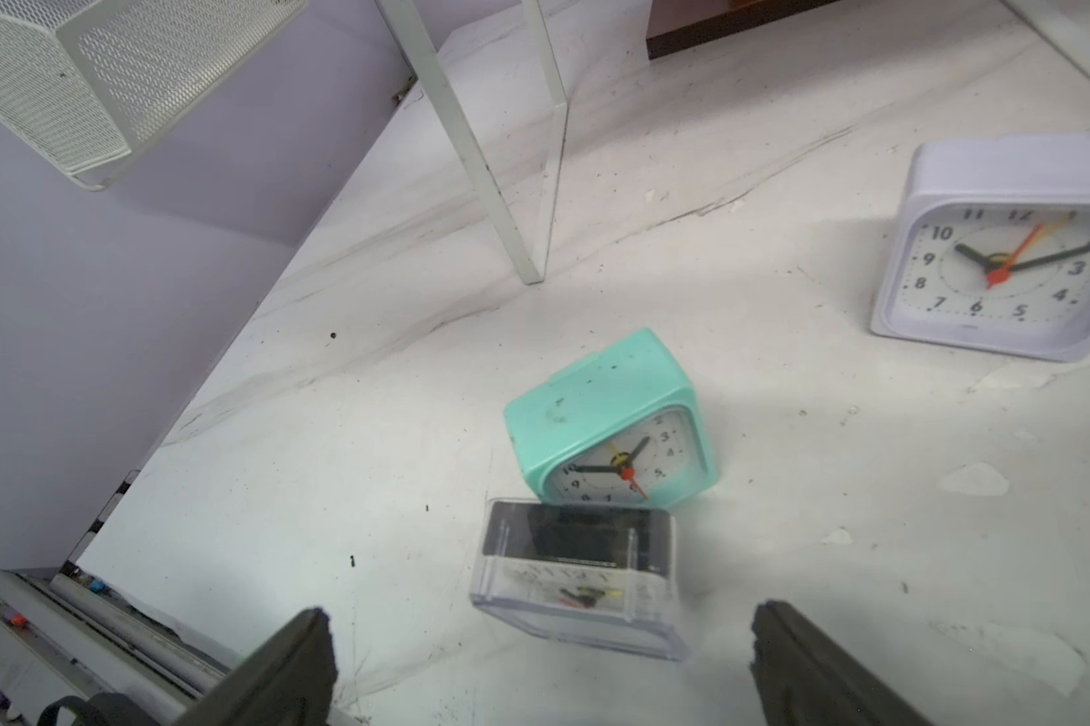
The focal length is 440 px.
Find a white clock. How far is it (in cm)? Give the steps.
Location: (1039, 221)
Endpoints: (1024, 135), (1024, 354)
Span in pixels = 354 - 135 = 219 px
Actual span: about 6.8 cm
Distance = focal length * actual span / span in pixels = 440 * 6.8 / 219 = 13.7 cm
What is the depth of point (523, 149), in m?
0.38
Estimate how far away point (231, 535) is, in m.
0.26
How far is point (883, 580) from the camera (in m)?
0.14
